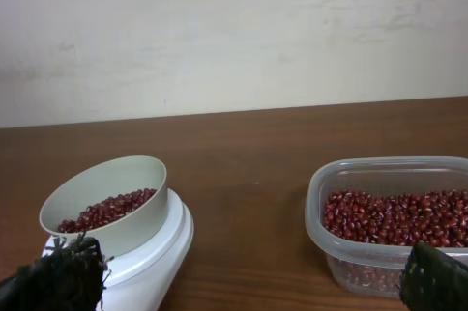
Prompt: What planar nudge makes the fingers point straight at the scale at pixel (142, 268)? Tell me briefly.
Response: Move 11 cm to the left and 15 cm down.

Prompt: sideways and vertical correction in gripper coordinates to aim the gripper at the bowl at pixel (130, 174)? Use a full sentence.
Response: It's 15 cm to the left and 11 cm down in the gripper's frame.

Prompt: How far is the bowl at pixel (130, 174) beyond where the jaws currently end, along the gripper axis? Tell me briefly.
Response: 24 cm more.

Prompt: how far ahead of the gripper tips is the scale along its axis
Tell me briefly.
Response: Roughly 14 cm.

